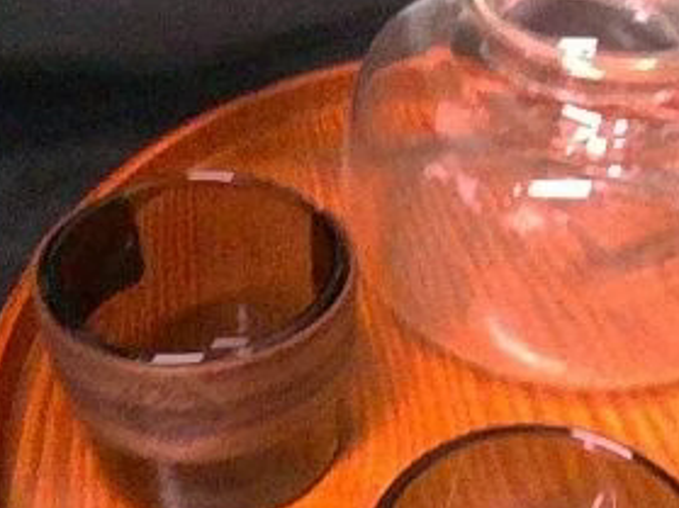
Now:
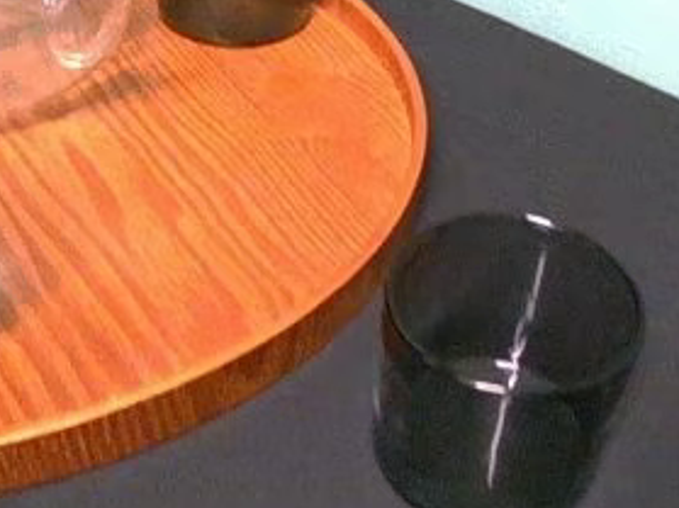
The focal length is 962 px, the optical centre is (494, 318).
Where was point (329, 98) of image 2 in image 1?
out of view
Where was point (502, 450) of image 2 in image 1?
out of view
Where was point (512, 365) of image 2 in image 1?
out of view
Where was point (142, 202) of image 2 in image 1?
out of view
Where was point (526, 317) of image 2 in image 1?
out of view
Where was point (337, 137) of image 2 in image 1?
out of view
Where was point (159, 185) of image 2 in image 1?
out of view
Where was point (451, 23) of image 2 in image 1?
out of view
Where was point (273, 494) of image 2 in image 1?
out of view
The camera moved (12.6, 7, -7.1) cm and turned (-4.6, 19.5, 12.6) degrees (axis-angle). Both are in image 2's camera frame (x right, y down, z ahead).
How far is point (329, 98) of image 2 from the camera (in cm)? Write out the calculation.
Same point in image 1: out of view, so can't triangulate
Estimated depth ≈ 39.0 cm
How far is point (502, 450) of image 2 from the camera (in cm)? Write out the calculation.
Same point in image 1: out of view, so can't triangulate
Estimated depth ≈ 23.0 cm
